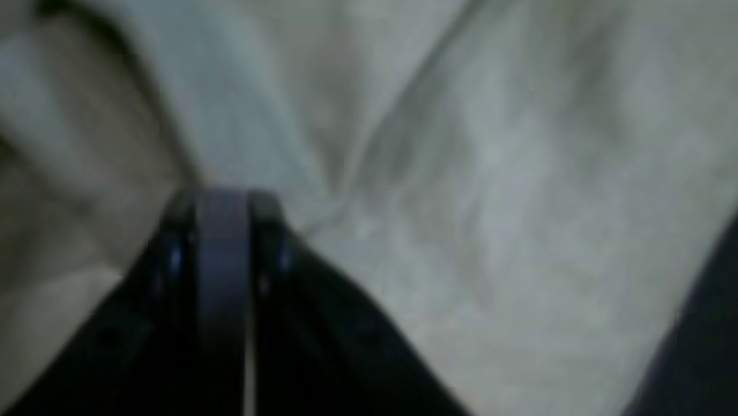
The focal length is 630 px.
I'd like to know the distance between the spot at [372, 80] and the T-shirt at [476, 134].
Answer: about 34 millimeters
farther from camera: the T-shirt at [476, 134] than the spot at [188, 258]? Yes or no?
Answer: yes
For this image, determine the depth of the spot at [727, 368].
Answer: about 208 millimeters
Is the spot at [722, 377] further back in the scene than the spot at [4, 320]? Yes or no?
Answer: yes
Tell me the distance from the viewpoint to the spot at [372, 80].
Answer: about 191 millimeters
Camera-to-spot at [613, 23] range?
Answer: about 201 millimeters
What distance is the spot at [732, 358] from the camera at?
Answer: about 208 millimeters
